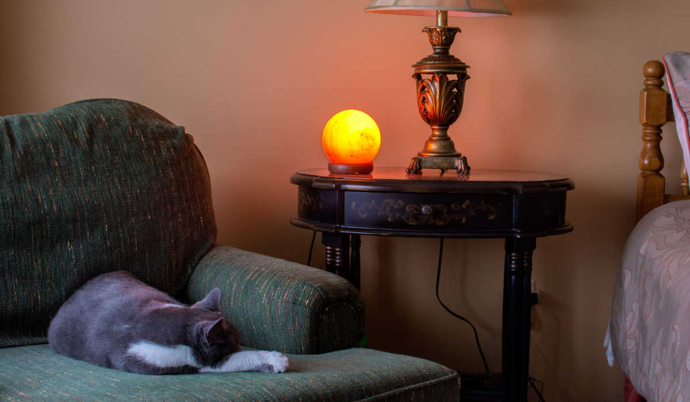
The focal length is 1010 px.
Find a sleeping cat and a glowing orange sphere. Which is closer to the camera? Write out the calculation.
Sleeping cat: at (152, 331), depth ≈ 196.3 cm
Glowing orange sphere: at (351, 142), depth ≈ 254.4 cm
Depths: 196.3 < 254.4
Closer to the camera: sleeping cat
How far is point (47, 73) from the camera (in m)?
2.764
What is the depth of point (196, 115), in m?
2.893
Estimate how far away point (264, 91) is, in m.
2.928
